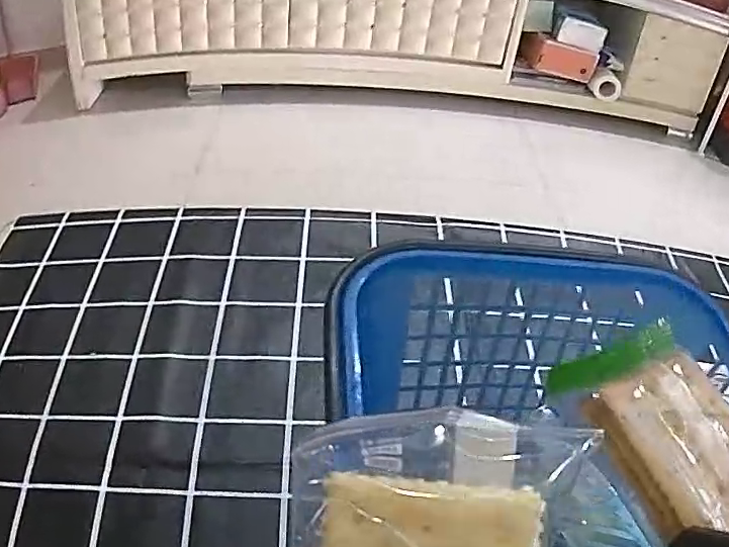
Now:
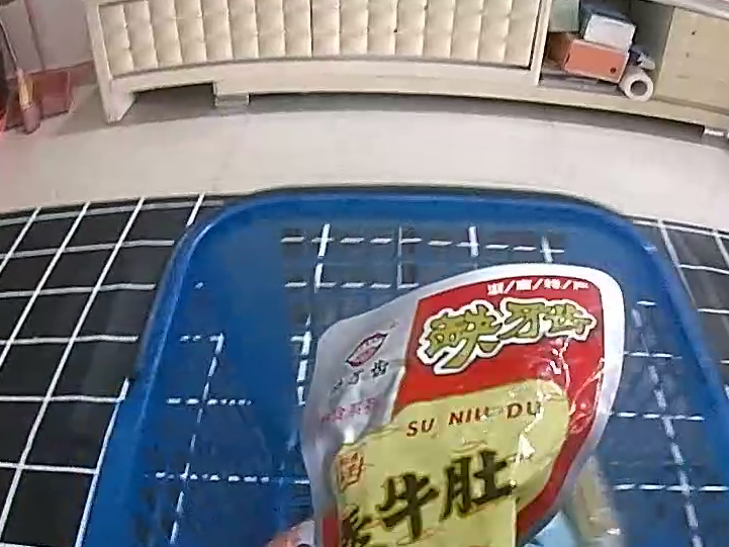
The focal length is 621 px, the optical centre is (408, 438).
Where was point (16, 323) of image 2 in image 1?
[67, 336]
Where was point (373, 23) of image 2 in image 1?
[351, 18]
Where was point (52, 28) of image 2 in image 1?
[20, 12]
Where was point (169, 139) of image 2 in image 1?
[141, 128]
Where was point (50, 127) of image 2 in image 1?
[16, 114]
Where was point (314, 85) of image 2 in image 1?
[289, 77]
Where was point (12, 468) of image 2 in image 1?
[94, 491]
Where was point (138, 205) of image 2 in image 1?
[177, 215]
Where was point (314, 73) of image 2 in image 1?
[289, 65]
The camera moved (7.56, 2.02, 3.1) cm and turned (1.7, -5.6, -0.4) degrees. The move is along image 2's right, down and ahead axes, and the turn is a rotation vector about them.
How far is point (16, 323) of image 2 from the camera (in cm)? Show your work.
Same point in image 1: (67, 336)
Lens distortion: too large to triangulate
Estimated depth ~ 35.1 cm
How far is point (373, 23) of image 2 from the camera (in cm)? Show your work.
Same point in image 1: (351, 18)
Lens distortion: too large to triangulate
Estimated depth ~ 124.1 cm
